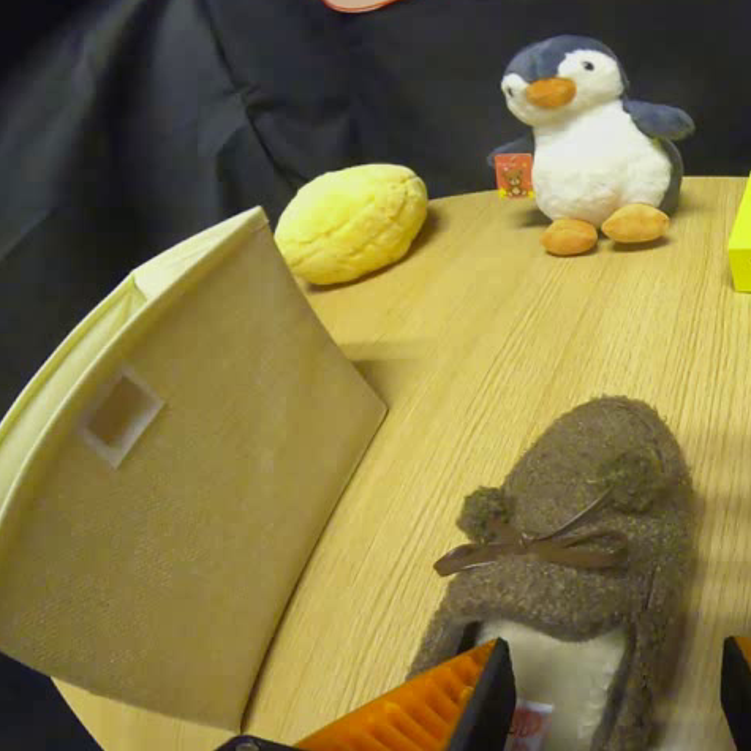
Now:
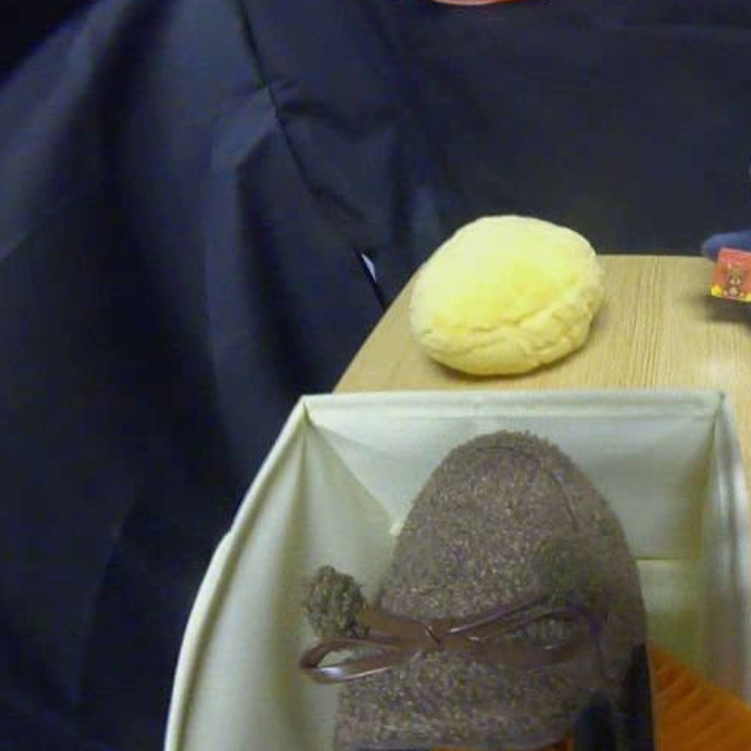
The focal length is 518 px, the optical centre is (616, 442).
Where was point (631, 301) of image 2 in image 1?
[468, 221]
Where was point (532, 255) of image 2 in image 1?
[346, 183]
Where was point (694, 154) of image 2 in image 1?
hidden
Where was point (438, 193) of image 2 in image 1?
hidden
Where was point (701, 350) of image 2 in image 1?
[498, 248]
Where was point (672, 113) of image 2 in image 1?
hidden
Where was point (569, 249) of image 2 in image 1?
[382, 177]
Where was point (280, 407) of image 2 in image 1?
hidden
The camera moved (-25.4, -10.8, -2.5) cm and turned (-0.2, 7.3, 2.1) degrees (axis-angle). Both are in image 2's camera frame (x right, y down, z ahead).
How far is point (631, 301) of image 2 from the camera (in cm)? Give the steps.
Match in image 1: (468, 221)
Lens distortion: too large to triangulate
Depth by eye ≈ 52.3 cm
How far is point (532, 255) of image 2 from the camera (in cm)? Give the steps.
Match in image 1: (346, 183)
Lens distortion: too large to triangulate
Depth by eye ≈ 38.1 cm
